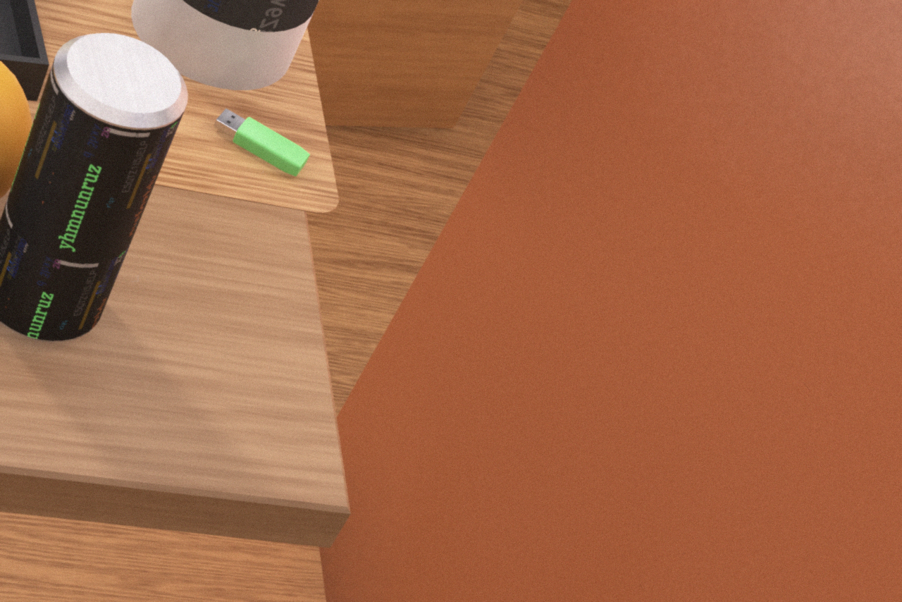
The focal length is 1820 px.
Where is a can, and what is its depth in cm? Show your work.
Pixel: (84, 182)
Edges: (18, 166), (143, 209)
Apparent size = √((143 − 18)² + (209 − 166)²) = 132 px
True size ≈ 5.2 cm
Depth = focal length × true size / apparent size = 1820 × 5.2 / 132 = 71.7 cm
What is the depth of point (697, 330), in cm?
119.9
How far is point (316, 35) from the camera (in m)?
2.108
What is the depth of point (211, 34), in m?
0.912
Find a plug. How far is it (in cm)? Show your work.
Pixel: (263, 142)
Edges: (218, 116), (304, 166)
Apparent size = √((304 − 218)² + (166 − 116)²) = 99 px
True size ≈ 5.0 cm
Depth = focal length × true size / apparent size = 1820 × 5.0 / 99 = 91.9 cm
